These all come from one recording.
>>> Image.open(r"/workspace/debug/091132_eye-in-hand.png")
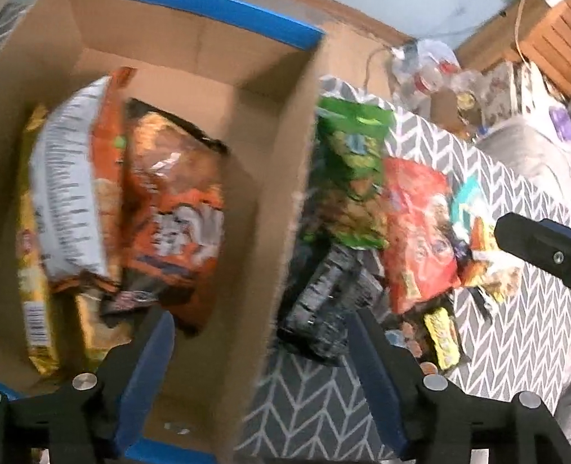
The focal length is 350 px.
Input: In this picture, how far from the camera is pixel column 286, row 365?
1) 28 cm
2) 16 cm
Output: 1
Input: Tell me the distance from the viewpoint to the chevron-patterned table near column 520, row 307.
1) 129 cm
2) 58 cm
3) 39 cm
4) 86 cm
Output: 3
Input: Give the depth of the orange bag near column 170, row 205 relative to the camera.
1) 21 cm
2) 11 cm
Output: 1
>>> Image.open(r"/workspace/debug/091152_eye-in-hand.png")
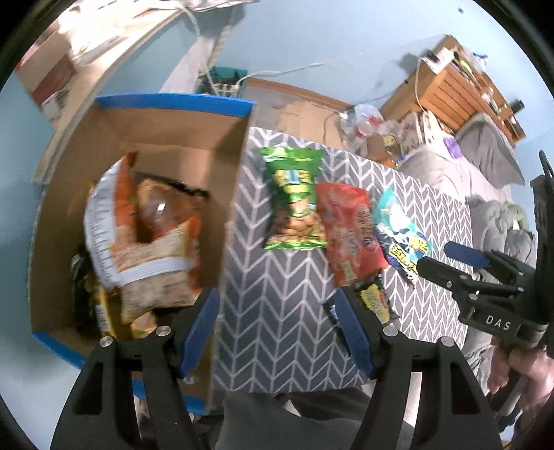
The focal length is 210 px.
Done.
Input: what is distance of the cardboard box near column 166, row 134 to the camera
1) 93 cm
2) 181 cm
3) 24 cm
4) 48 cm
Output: 3
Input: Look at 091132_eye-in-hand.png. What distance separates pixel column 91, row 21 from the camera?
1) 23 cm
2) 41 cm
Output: 1
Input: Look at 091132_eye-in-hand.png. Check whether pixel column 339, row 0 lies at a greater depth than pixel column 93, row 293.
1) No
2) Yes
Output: 2
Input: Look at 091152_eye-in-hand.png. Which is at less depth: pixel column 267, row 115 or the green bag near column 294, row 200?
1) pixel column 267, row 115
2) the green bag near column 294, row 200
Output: 2
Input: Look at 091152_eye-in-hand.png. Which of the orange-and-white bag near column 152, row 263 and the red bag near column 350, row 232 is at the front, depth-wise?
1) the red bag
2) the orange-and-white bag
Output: 2
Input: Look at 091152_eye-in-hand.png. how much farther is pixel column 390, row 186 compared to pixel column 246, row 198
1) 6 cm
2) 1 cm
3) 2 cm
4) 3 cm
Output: 1
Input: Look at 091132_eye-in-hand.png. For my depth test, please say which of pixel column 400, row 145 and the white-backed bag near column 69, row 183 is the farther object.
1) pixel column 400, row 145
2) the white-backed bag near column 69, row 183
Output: 1
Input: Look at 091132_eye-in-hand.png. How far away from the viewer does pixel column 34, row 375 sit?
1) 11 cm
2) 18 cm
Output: 2
